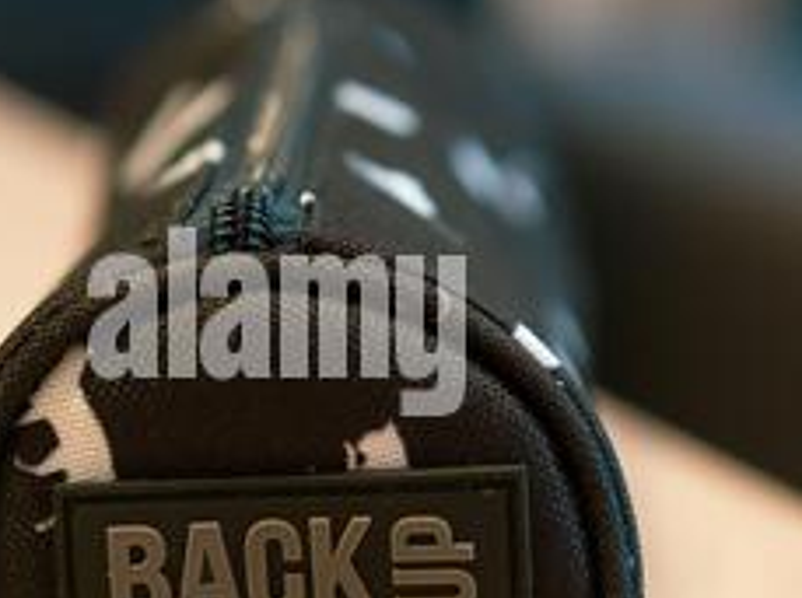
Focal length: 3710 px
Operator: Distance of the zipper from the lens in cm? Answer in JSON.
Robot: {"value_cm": 50.1}
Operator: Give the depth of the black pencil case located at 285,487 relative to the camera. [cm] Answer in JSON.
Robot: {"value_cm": 44.9}
